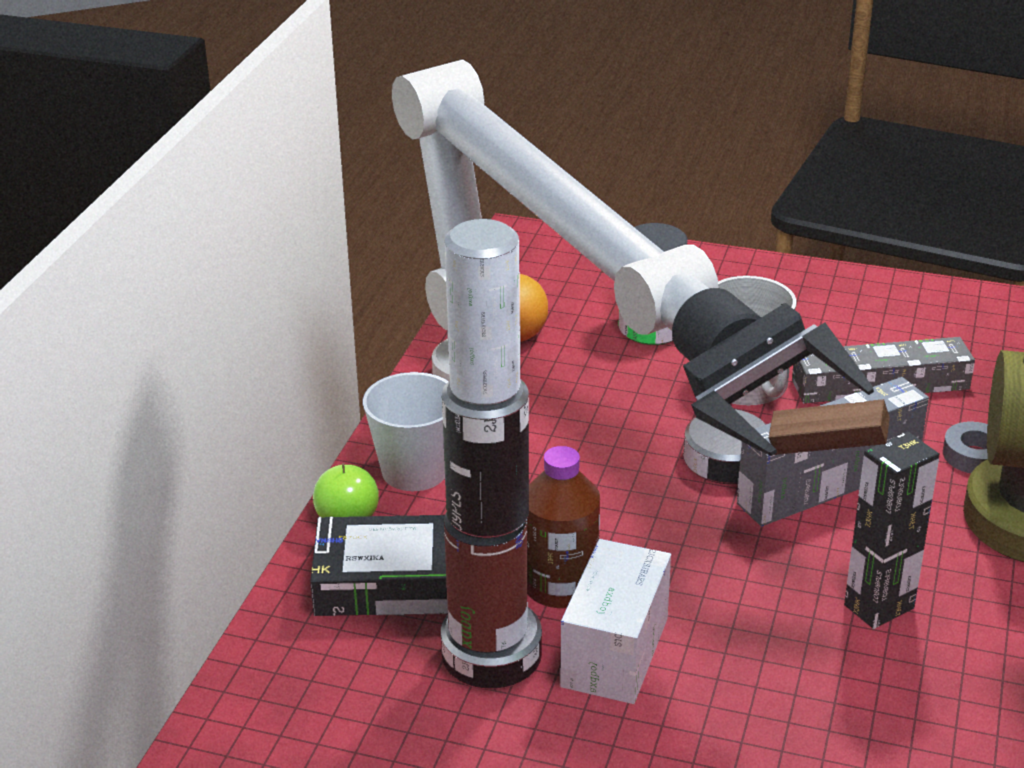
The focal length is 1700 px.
camera range to the box located at (379,566) - 1.49 m
depth of the can located at (483,311) - 1.22 m
the spot at pixel (359,477) camera depth - 1.57 m
depth of the block located at (829,427) - 1.26 m
d(the can located at (483,311), the block located at (829,427)) - 0.27 m
estimated 3D distance, the box located at (379,566) to the spot at pixel (558,462) - 0.19 m
the spot at pixel (965,502) distance from the spot at pixel (662,599) - 0.34 m
